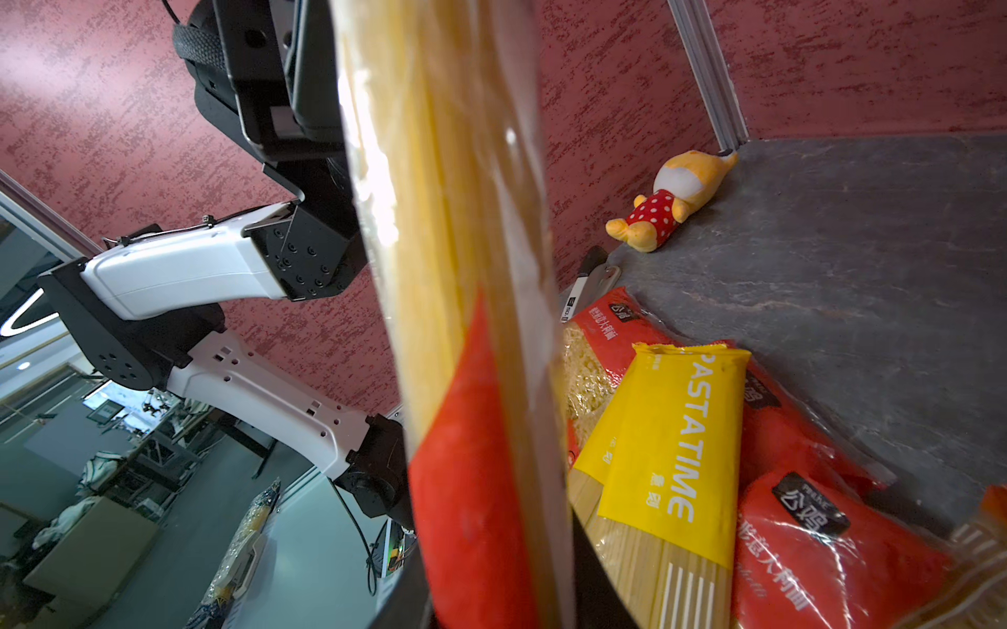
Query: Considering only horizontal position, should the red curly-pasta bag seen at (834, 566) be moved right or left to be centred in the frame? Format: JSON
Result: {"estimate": "left"}
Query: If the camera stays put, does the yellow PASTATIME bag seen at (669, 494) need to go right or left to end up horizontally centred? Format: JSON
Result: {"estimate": "left"}
